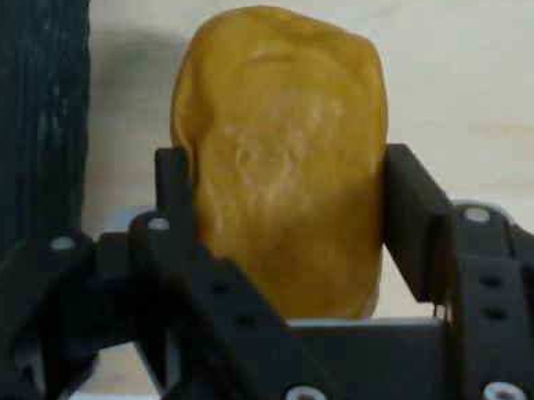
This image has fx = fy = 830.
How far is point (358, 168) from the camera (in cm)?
18.0
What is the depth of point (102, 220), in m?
0.282
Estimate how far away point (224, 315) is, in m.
0.110
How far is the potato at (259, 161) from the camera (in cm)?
18.1
